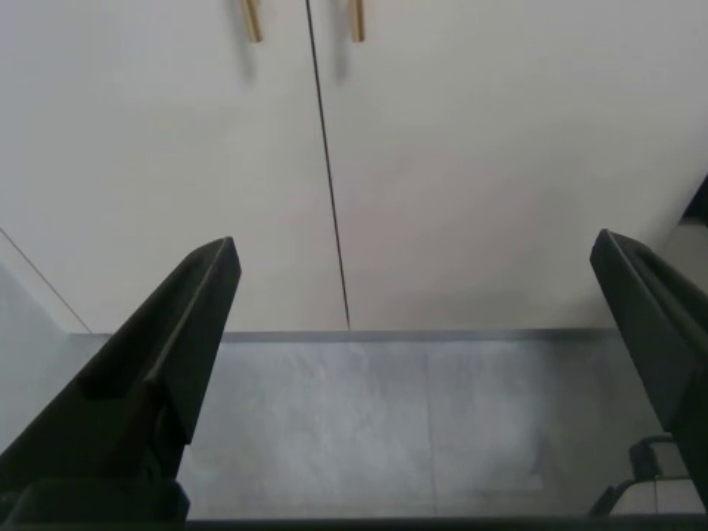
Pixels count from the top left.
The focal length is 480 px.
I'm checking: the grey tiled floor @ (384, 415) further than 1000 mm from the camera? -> No.
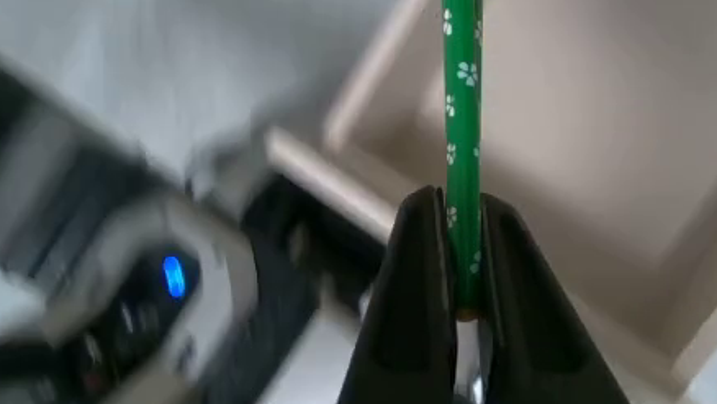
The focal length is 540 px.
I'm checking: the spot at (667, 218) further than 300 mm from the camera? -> Yes.
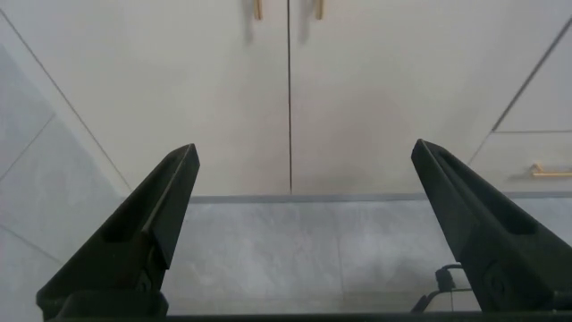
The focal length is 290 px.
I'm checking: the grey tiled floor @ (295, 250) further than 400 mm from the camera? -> Yes.
